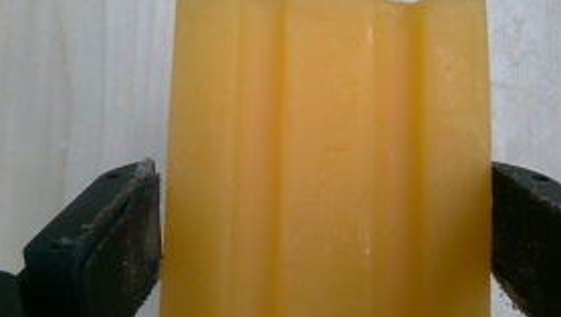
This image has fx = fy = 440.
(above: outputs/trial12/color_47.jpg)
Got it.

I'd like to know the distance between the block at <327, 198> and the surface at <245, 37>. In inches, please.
A string stretched from the block at <327, 198> to the surface at <245, 37> would measure 1.7in.

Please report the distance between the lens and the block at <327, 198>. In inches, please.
Relative to the camera, the block at <327, 198> sits at a depth of 3.1in.

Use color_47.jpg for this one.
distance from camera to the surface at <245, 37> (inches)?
The surface at <245, 37> sits 3.9in from the camera.

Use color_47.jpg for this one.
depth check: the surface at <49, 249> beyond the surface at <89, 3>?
No

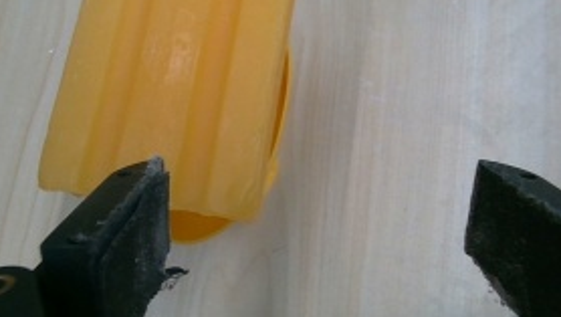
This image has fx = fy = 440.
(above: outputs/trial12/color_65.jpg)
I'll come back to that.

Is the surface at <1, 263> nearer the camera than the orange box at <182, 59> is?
No

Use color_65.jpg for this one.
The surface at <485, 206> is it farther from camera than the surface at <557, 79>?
No

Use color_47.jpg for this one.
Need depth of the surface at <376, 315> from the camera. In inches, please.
The camera sees the surface at <376, 315> at a depth of 3.1in.

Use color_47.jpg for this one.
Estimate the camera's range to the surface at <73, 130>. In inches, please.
The z-distance from the camera to the surface at <73, 130> is 7.3in.

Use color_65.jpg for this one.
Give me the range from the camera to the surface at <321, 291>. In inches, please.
The camera depth at the surface at <321, 291> is 8.1in.

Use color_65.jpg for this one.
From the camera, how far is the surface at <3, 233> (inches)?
The surface at <3, 233> lies at roughly 8.8in from the camera.

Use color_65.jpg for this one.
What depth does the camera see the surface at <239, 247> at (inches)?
The surface at <239, 247> has a depth from the camera of 8.4in.

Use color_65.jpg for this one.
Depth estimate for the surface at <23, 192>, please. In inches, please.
The camera sees the surface at <23, 192> at a depth of 8.9in.

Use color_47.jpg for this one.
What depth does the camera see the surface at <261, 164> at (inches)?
Looking through the camera, the surface at <261, 164> is about 3.6in away.

